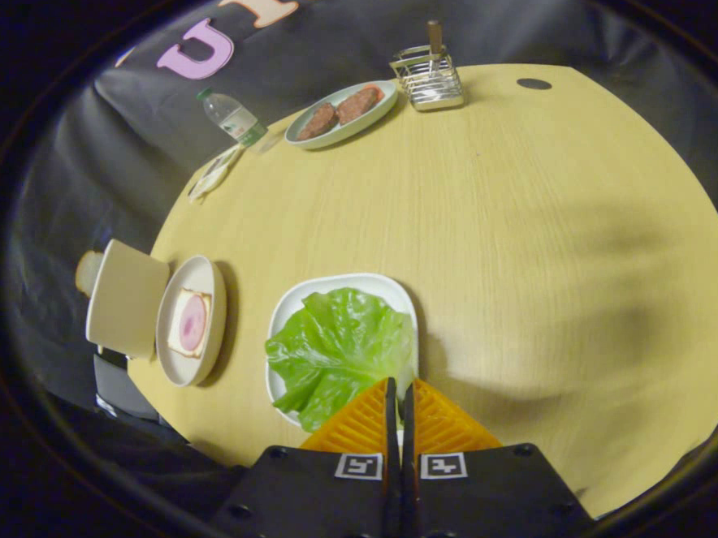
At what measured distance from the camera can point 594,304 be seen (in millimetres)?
139

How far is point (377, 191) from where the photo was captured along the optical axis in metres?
0.28

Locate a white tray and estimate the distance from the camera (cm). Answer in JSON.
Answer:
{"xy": [399, 290], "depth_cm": 19.9}

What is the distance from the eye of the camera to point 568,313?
0.481 feet

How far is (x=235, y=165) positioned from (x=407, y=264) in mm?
562

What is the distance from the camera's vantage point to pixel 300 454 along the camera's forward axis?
0.07 m

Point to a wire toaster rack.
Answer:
(431, 82)

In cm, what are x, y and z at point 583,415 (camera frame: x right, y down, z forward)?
(14.9, 11.8, 10.5)

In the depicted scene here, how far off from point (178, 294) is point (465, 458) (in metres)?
0.48

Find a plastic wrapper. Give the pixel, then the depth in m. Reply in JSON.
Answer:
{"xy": [212, 173], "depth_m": 0.584}

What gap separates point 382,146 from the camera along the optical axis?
322 mm

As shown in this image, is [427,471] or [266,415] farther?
[266,415]

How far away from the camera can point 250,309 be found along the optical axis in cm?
29.2

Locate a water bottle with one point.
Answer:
(233, 118)

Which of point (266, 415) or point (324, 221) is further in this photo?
point (324, 221)

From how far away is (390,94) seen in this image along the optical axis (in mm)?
357

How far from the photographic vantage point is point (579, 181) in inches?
7.09

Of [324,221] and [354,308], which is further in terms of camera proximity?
[324,221]

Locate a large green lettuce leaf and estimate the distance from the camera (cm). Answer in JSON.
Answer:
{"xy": [334, 347], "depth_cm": 19.0}

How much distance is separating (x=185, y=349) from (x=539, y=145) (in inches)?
21.66

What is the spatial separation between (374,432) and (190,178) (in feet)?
3.67

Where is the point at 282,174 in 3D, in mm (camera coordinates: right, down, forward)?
(-134, -180, 408)

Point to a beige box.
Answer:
(123, 299)
